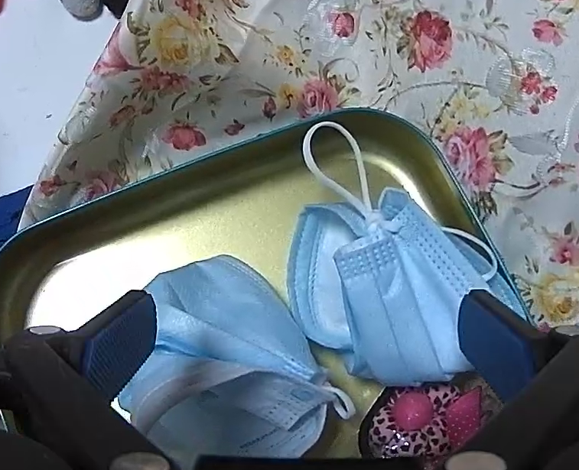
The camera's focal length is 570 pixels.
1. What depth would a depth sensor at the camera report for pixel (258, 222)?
24.5 centimeters
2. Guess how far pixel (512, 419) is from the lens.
7.1 centimeters
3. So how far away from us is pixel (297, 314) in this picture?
21.8 centimeters
